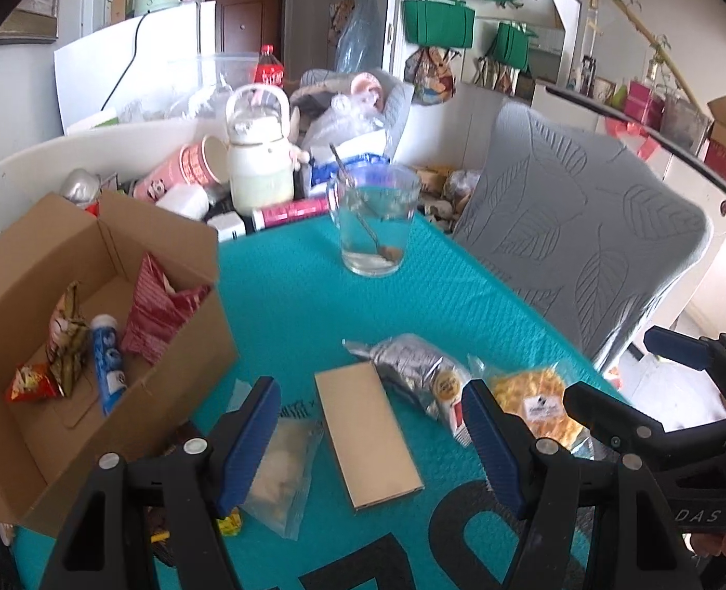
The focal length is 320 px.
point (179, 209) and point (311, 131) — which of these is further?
point (311, 131)

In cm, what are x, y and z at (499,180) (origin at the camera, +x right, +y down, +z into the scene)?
(25.4, -21.5, 52.9)

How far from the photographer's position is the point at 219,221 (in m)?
0.404

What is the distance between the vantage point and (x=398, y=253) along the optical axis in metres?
0.353

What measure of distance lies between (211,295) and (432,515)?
218 mm

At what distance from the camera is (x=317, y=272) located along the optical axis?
1.180ft

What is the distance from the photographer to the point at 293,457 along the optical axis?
19.8cm

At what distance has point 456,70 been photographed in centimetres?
174.0

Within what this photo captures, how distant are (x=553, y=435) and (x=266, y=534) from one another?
22.0 cm

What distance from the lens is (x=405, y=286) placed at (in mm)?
352

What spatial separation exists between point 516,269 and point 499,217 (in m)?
0.103

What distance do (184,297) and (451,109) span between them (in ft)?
7.376

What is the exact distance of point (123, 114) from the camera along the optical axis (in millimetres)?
429

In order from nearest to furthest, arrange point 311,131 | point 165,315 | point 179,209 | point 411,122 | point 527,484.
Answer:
point 527,484 < point 165,315 < point 179,209 < point 311,131 < point 411,122

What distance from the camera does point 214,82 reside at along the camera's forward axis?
44.6 cm

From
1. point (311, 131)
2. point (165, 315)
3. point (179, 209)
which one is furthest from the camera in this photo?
point (311, 131)

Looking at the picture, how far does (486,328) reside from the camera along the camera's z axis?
1.022 feet

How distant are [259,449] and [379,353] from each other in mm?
153

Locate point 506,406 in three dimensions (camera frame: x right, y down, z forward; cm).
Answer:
(10.4, 8.1, 20.6)

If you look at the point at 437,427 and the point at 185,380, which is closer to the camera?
the point at 185,380

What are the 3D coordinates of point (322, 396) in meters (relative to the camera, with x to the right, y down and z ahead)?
(-0.027, 0.069, 0.208)

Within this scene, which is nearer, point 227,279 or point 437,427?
point 437,427

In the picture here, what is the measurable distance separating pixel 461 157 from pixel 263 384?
249.0cm
